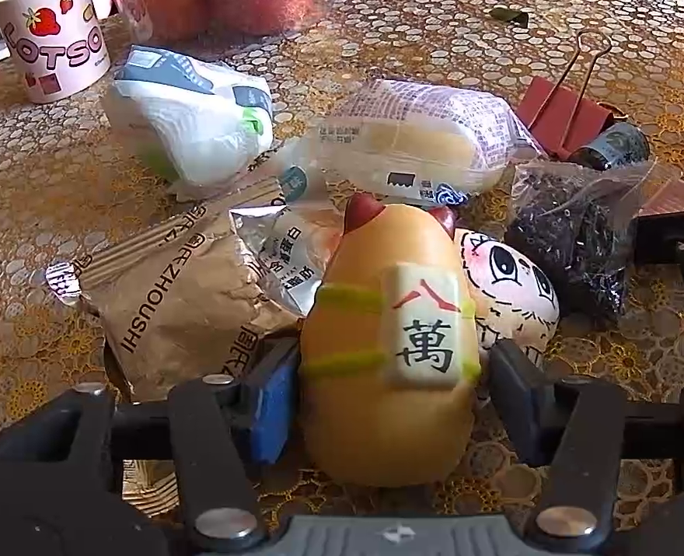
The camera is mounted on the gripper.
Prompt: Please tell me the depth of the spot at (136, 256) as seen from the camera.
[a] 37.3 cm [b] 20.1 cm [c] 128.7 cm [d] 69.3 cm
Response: b

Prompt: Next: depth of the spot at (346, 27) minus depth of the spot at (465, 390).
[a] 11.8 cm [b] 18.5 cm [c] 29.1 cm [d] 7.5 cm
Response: c

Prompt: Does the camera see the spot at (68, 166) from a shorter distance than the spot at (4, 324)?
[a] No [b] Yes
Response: a

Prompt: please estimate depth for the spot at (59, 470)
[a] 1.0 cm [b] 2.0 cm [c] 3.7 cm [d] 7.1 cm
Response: d

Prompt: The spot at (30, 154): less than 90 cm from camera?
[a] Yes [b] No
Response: a

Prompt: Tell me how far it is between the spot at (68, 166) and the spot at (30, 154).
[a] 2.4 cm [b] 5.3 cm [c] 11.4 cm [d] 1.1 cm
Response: b

